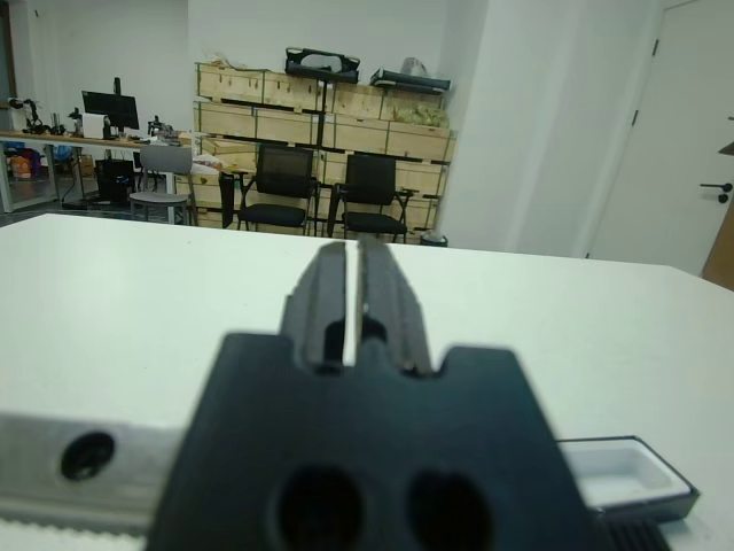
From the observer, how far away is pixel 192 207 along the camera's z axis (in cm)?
259.2

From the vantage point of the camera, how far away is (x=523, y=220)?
2.526 meters

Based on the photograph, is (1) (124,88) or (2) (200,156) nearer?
(2) (200,156)

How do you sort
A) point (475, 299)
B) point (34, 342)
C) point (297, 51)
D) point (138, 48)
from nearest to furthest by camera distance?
point (34, 342), point (475, 299), point (297, 51), point (138, 48)

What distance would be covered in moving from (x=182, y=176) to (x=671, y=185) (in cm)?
322.6

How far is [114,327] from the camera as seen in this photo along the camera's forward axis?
31.0 cm

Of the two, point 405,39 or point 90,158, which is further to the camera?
point 90,158

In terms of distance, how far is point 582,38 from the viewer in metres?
2.132

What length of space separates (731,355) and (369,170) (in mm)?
2271

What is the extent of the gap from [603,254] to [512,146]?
3.288 ft

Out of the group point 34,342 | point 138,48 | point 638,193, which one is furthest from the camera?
point 138,48

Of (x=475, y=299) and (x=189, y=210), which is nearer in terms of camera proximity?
(x=475, y=299)

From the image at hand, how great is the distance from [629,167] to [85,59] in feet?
15.813

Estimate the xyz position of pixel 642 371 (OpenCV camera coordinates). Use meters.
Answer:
(0.312, 0.099, 0.352)

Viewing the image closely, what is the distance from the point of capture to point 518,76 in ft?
7.375

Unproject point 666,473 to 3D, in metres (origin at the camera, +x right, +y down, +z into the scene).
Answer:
(0.197, 0.121, 0.200)

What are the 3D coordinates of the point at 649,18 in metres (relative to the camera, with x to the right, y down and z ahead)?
(1.941, -1.656, 2.061)

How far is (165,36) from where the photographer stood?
3.229 m

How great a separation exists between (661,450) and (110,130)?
402.0 centimetres

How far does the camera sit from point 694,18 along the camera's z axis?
1.819 meters

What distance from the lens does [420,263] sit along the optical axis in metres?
0.608

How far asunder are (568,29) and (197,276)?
2.839m

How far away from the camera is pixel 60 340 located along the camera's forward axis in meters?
0.283
